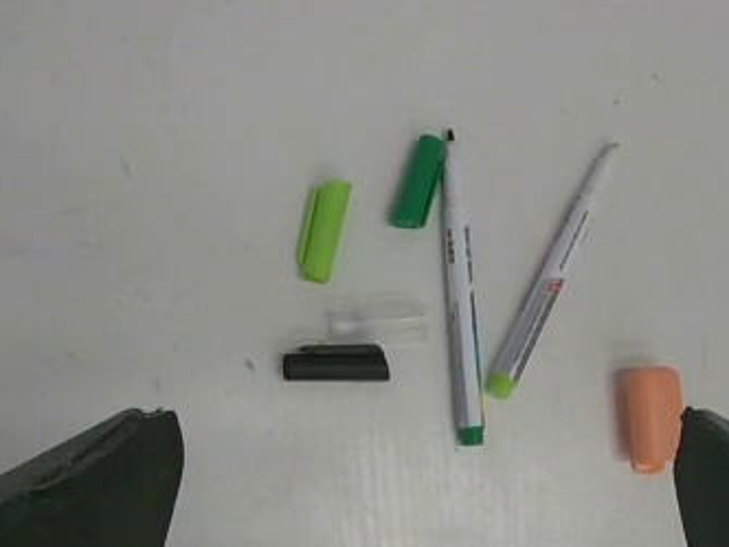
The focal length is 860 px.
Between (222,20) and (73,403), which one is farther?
(222,20)

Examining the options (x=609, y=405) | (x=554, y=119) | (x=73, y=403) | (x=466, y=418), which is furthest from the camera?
(x=554, y=119)

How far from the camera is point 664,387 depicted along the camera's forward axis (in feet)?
1.160

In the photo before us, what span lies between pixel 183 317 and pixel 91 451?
21.5 cm

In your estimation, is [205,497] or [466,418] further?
[466,418]

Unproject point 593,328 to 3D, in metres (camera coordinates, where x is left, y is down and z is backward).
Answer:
(-0.100, 0.024, -0.371)

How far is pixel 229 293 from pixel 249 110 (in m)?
0.076

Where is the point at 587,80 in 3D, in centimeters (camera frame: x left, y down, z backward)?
(-10.3, -8.9, -39.7)

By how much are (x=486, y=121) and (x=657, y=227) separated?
9.3 cm

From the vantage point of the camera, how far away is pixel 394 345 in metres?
0.349

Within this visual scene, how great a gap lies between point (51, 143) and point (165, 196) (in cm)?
4.6

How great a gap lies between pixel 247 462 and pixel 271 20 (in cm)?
18.2

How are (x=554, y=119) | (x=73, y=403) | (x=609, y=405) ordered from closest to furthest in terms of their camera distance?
(x=73, y=403) < (x=609, y=405) < (x=554, y=119)

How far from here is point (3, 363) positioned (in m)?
0.316

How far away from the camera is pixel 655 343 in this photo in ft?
1.232

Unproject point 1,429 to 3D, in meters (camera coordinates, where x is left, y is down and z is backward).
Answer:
(0.129, 0.056, -0.311)

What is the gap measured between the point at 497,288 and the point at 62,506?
0.905 feet

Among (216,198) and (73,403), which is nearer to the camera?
(73,403)

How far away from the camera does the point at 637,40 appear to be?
1.341 ft

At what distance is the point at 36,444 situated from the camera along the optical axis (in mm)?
312

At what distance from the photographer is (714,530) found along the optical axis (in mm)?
122

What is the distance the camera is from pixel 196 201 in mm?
345

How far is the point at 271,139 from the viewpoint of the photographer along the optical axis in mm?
357
